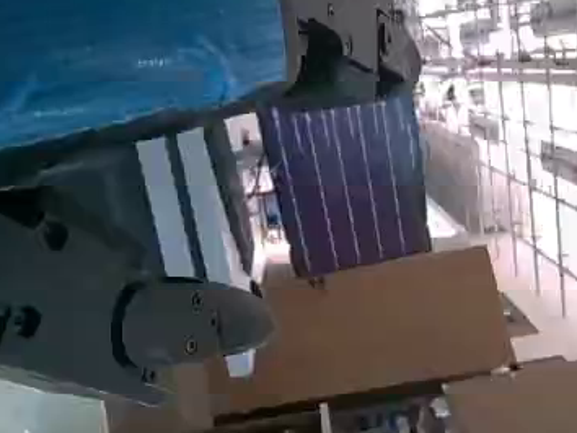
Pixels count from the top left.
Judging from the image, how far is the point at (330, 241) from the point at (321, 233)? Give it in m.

0.032 m

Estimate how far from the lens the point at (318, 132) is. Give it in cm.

150.7 cm

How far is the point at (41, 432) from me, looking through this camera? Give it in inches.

17.5 in

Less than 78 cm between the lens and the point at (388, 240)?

No

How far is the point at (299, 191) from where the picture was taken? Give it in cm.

156.5 cm

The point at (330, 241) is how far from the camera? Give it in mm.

1624 mm

